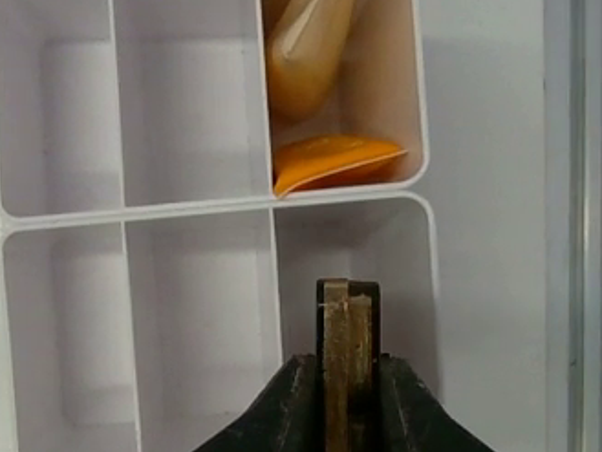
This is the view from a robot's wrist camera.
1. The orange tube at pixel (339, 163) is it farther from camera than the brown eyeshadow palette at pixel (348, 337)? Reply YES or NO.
YES.
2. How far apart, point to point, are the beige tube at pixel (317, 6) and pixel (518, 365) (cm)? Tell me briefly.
It comes to 21.6 cm.
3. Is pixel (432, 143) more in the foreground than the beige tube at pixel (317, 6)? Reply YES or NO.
NO.
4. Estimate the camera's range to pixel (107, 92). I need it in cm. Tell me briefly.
It's about 34.3 cm away.
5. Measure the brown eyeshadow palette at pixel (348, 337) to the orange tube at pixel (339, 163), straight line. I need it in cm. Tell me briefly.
Just about 11.7 cm.
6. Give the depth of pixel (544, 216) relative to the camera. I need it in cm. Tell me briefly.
It's 36.7 cm away.
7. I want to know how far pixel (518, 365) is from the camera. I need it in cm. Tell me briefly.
35.7 cm, roughly.
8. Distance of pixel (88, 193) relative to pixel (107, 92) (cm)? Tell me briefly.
Best guess: 4.7 cm.
